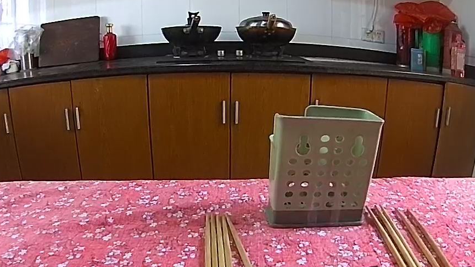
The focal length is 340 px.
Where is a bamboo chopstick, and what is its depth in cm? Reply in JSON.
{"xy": [243, 255], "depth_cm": 35.1}
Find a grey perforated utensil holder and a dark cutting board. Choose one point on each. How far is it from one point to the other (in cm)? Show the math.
Grey perforated utensil holder: pixel (323, 154), depth ≈ 37.6 cm
Dark cutting board: pixel (70, 42), depth ≈ 181.6 cm
Difference in the image plane ≈ 131.8 cm
Depth difference = 181.6 - 37.6 = 144.0 cm
Distance = sqrt(difference in the image plane^2 + depth difference^2) = sqrt(131.8^2 + 144.0^2) = 195.2 cm
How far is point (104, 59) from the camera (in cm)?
187.7
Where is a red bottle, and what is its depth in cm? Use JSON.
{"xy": [109, 42], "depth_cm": 181.6}
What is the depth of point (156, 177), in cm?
163.6
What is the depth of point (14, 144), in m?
1.538
